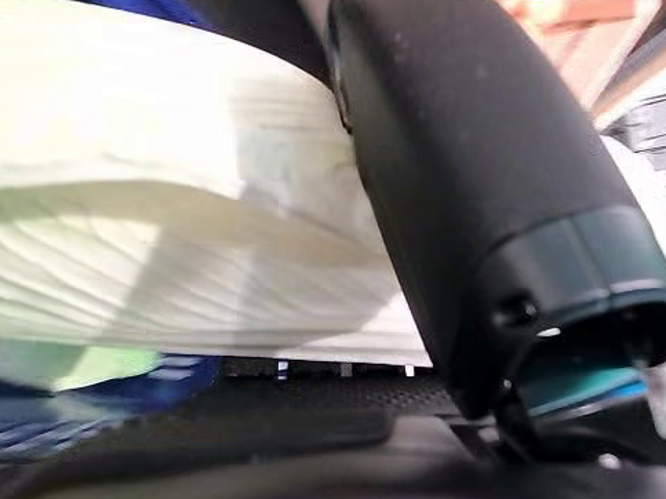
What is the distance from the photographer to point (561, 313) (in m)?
0.052

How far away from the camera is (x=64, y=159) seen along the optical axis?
3.63 inches

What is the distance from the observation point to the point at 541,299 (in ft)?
0.171

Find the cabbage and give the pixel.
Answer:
(133, 211)

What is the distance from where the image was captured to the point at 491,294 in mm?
55

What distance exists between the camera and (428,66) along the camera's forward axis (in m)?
0.070

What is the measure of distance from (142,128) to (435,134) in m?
0.066

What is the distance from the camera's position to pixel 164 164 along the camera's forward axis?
9.5cm

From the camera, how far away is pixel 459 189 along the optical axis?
0.060m

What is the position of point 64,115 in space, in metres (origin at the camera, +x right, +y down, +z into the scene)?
(-0.057, -0.029, 0.094)

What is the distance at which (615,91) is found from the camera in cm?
48.7

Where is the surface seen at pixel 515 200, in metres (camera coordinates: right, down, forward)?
(0.026, -0.007, 0.057)
